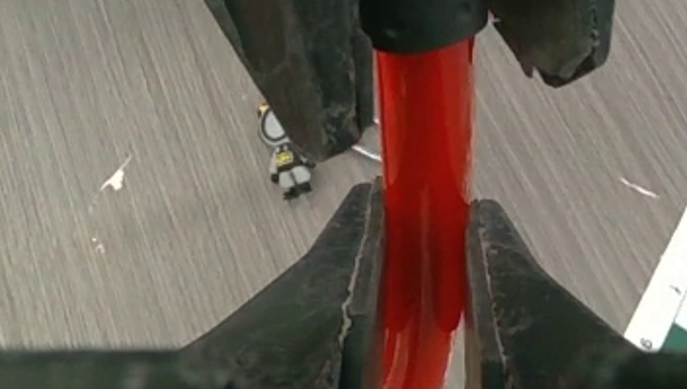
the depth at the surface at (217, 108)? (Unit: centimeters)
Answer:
49.0 cm
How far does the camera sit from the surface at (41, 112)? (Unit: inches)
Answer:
19.1 in
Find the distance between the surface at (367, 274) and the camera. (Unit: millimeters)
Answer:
107 mm
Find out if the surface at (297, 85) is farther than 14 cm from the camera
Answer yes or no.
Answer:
no
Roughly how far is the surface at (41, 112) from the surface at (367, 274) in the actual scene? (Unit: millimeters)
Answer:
419 mm
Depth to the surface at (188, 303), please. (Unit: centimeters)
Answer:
44.8 cm
